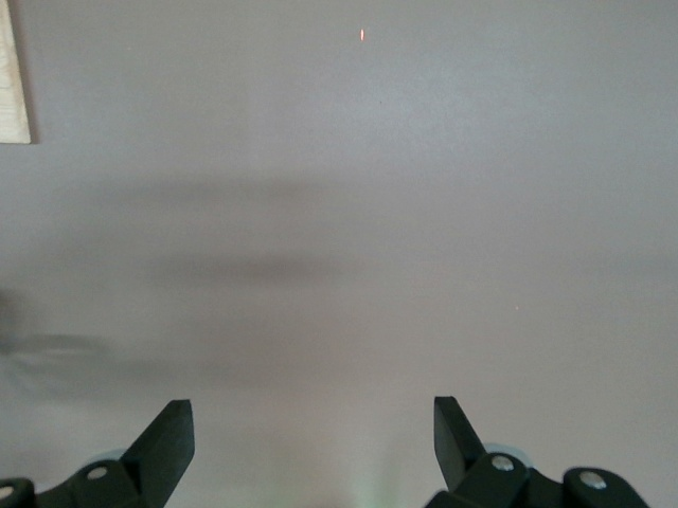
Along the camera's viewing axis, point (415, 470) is 65 cm out.
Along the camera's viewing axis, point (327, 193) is 54 cm out.
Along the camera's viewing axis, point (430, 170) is 53 cm out.
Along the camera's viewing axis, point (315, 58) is 50 cm out.
